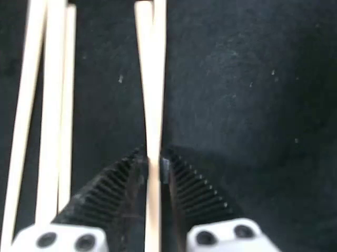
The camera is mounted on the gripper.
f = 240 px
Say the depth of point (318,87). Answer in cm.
11.6 centimetres.
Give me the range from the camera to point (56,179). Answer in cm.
12.9 centimetres.
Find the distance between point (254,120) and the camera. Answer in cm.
12.1 centimetres.
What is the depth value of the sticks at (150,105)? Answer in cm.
11.6 centimetres.
